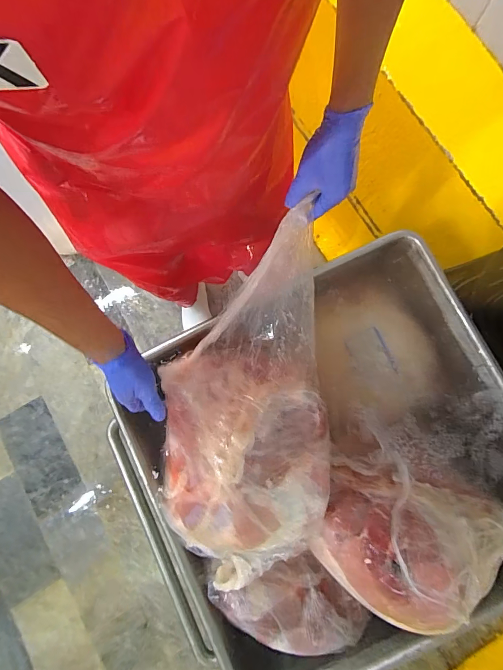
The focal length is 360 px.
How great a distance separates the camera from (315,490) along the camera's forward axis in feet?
1.87

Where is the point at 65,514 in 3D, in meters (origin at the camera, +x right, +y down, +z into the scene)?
(-0.649, 0.629, 1.246)

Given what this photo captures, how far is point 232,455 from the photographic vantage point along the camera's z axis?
53.6 cm

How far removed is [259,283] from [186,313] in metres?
0.73

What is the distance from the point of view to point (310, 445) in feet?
1.87

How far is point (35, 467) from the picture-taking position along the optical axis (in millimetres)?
1277

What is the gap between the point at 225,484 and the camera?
0.54 meters

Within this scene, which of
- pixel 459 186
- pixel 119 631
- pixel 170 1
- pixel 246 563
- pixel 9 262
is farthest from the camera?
pixel 119 631

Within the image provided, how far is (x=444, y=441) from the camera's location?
2.126ft

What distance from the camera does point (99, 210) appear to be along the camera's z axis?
51.3 cm

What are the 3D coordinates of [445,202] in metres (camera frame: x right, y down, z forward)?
(0.431, -0.295, 0.791)

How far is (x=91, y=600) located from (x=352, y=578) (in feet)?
3.34

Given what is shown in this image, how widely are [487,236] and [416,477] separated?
501 mm

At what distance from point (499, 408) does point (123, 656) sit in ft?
4.41

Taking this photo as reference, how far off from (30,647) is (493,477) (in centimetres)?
148.2

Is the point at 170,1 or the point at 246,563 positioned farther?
the point at 246,563

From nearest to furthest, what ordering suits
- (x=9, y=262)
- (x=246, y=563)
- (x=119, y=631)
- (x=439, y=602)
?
(x=9, y=262) → (x=439, y=602) → (x=246, y=563) → (x=119, y=631)

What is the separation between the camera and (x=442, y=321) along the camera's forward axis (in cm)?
73.2

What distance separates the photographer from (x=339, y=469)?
2.176 feet

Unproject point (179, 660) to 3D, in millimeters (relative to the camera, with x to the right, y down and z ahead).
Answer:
(-215, 967, 1059)

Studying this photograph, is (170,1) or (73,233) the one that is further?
(73,233)

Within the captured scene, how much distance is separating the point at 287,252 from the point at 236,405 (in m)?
0.25

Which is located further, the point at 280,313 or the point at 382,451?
the point at 382,451
